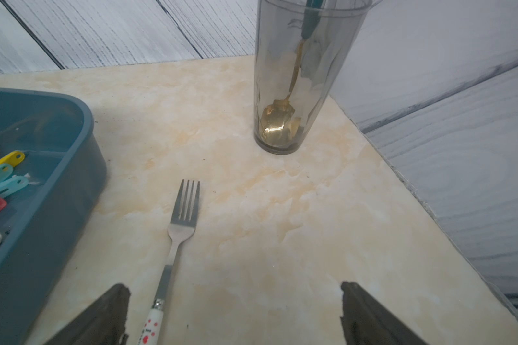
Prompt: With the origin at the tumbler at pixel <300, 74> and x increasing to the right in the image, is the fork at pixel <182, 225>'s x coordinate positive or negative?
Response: negative

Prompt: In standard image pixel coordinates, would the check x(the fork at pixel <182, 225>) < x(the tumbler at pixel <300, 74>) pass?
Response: yes

